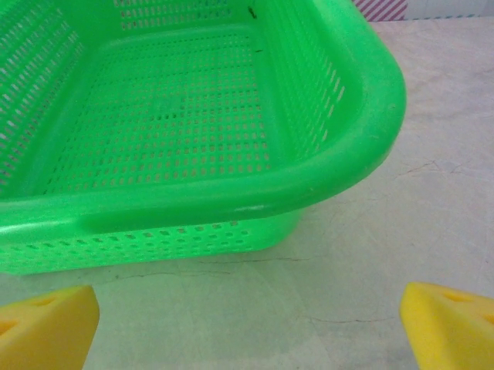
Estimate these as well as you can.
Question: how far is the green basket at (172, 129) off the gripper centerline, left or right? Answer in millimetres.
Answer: left: 61

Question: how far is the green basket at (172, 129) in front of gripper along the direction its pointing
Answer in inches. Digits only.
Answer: 7.1

